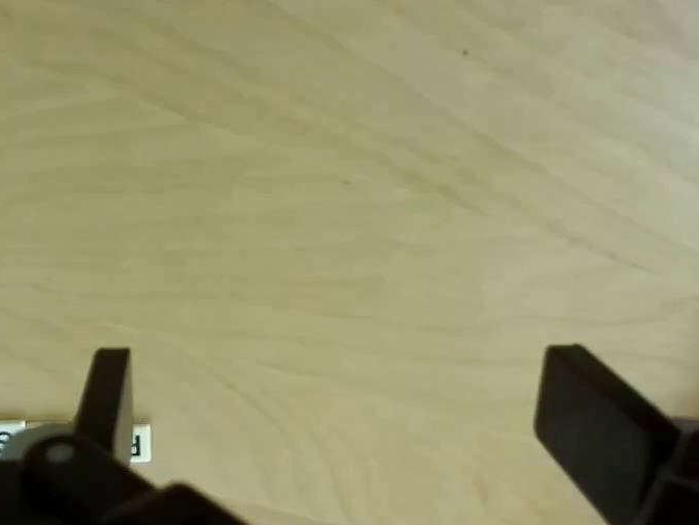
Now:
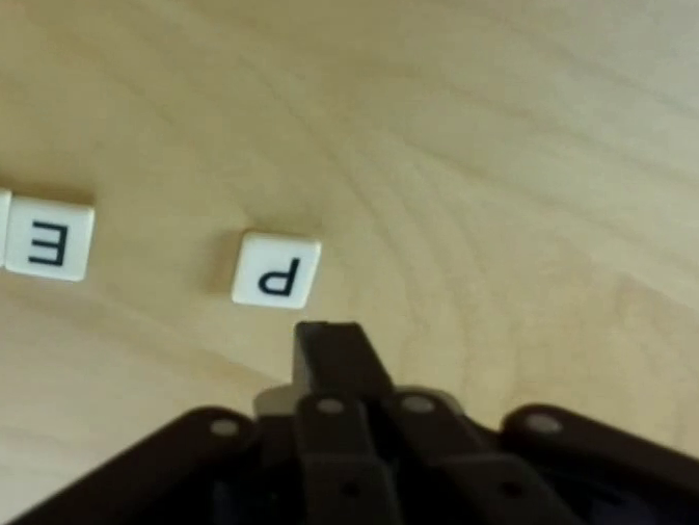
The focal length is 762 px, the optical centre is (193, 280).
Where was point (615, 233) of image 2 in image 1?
[384, 385]
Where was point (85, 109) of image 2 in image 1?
hidden
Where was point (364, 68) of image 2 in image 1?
[223, 334]
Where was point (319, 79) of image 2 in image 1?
[203, 343]
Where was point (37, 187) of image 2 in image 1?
hidden
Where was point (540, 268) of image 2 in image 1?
[352, 410]
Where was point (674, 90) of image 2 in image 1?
[379, 314]
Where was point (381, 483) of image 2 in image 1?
on the gripper
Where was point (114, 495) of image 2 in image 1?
on the gripper
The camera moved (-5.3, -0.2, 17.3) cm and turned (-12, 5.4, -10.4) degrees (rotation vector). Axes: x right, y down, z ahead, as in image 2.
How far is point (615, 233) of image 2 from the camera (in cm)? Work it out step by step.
Match in image 1: (384, 385)
Lens distortion: small
Corrected for the turn = (384, 385) rotated by (12, -5.4, 10.4) degrees = (301, 250)
Disparity in x = 301 - 615 = -314 px
Pixels from centre = 301 - 193 = 108 px
Depth = (focal length * move right - pixels from centre * move ahead) / disparity = (762 * (-5.3) - 108 * 17.3) / (-314) = (-4038.6 - 1868.4) / (-314) = -5907 / (-314) = 18.8 cm
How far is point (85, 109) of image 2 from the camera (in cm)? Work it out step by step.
Match in image 1: hidden, so can't triangulate
Estimated depth: about 16.4 cm
